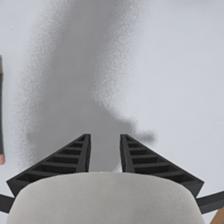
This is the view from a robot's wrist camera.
How far does the camera sit from the point at [181, 19]? Roughly is fine.
16 cm
What's the camera's distance to the point at [132, 76]? Roughly is fine.
16 cm
The point at [53, 99] and the point at [98, 43]: distance? Roughly is fine.
7 cm
How far from the camera would you say the point at [146, 14] is? Roughly is fine.
16 cm
